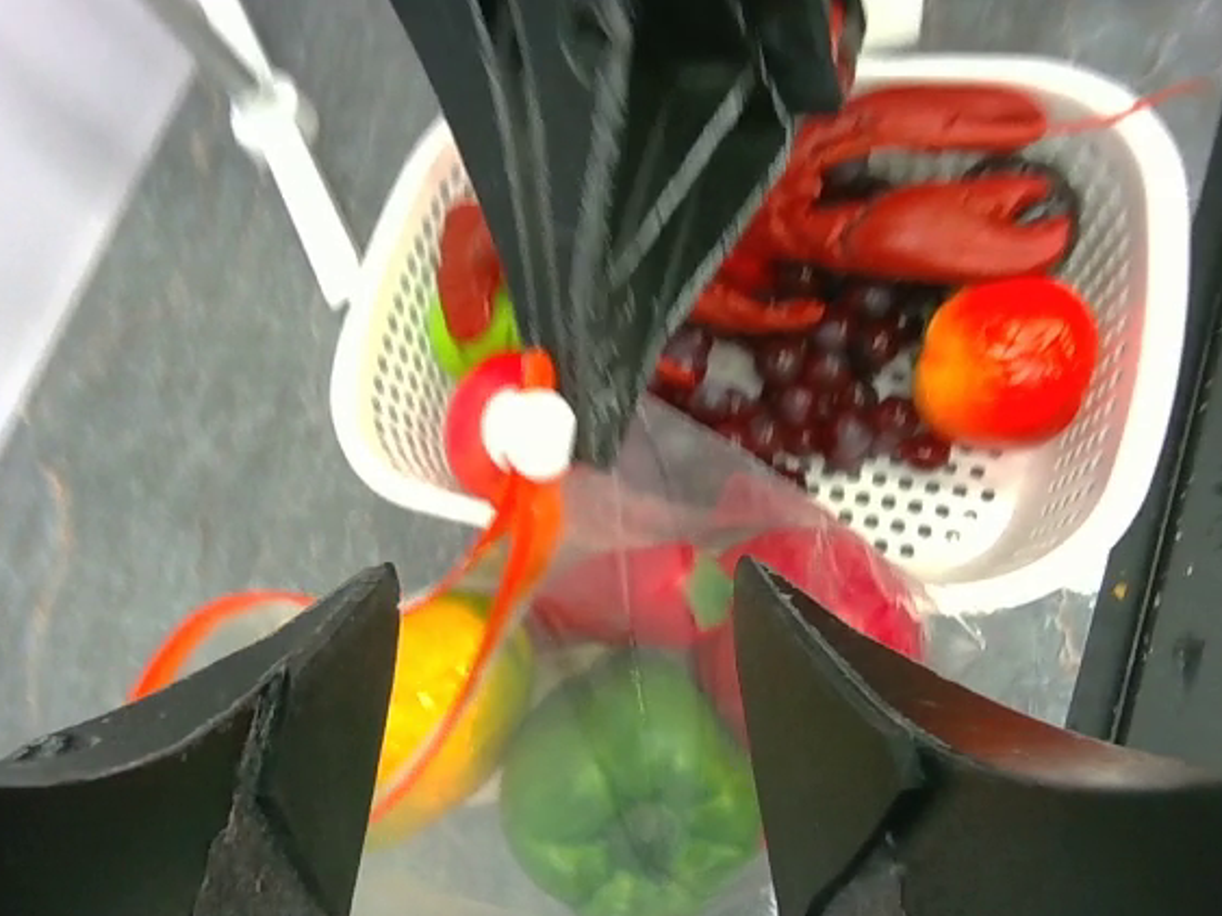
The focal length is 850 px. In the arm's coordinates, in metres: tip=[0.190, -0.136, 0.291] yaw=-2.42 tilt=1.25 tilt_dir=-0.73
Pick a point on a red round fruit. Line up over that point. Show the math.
Red round fruit: at (1006, 357)
Going straight down, the gripper lands at: (787, 711)
Gap right in the image ≈ 0.107 m
Gap up in the image ≈ 0.123 m
Image right, in the arm's axes = (cos(yaw), sin(yaw)) = (cos(-2.42), sin(-2.42)) = (-0.751, -0.661)
Image up, in the arm's axes = (-sin(yaw), cos(yaw)) = (0.661, -0.751)
Move = gap right · image right + gap up · image up = 0.107 · (-0.751, -0.661) + 0.123 · (0.661, -0.751) = (0.001, -0.163) m
New position = tip + move = (0.190, -0.136) + (0.001, -0.163) = (0.191, -0.299) m
Distance to move = √(0.001² + (-0.163)²) = 0.163 m
Lined up to begin with (within 0.02 m)? 0.163 ≥ 0.02, so no
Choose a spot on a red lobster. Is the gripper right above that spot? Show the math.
Red lobster: at (908, 202)
Going straight down, the gripper lands at: (787, 711)
Gap right in the image ≈ 0.080 m
Gap up in the image ≈ 0.188 m
Image right, in the arm's axes = (cos(yaw), sin(yaw)) = (cos(-2.42), sin(-2.42)) = (-0.751, -0.661)
Image up, in the arm's axes = (-sin(yaw), cos(yaw)) = (0.661, -0.751)
Move = gap right · image right + gap up · image up = 0.080 · (-0.751, -0.661) + 0.188 · (0.661, -0.751) = (0.064, -0.194) m
New position = tip + move = (0.190, -0.136) + (0.064, -0.194) = (0.254, -0.330) m
Distance to move = √(0.064² + (-0.194)²) = 0.204 m
Lined up (within 0.02 m)? 0.204 ≥ 0.02, so no
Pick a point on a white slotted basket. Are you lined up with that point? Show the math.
White slotted basket: at (1147, 278)
Going straight down, the gripper lands at: (787, 711)
Gap right in the image ≈ 0.159 m
Gap up in the image ≈ 0.144 m
Image right, in the arm's axes = (cos(yaw), sin(yaw)) = (cos(-2.42), sin(-2.42)) = (-0.751, -0.661)
Image up, in the arm's axes = (-sin(yaw), cos(yaw)) = (0.661, -0.751)
Move = gap right · image right + gap up · image up = 0.159 · (-0.751, -0.661) + 0.144 · (0.661, -0.751) = (-0.024, -0.213) m
New position = tip + move = (0.190, -0.136) + (-0.024, -0.213) = (0.166, -0.349) m
Distance to move = √((-0.024)² + (-0.213)²) = 0.214 m
Lined up (within 0.02 m)? 0.214 ≥ 0.02, so no
